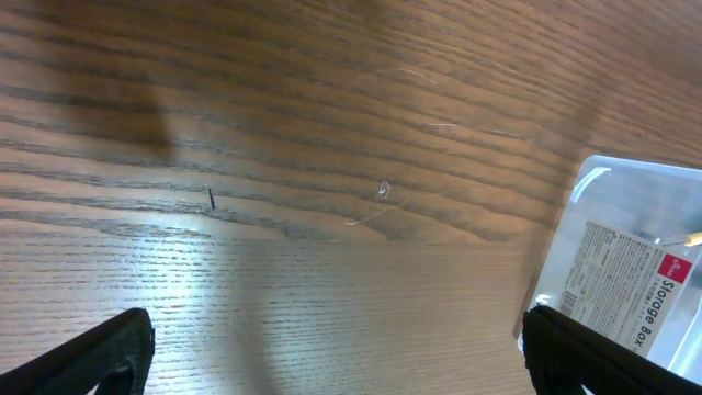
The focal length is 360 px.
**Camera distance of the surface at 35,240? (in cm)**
Estimated at 14.1 centimeters.

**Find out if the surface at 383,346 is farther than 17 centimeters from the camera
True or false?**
true

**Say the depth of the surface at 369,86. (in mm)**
Close to 177 millimeters.

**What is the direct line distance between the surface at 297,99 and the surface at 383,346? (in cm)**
About 16.7 centimeters, straight-line.

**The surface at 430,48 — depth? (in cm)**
It's about 18.4 centimeters away.

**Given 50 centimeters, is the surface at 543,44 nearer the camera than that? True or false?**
true

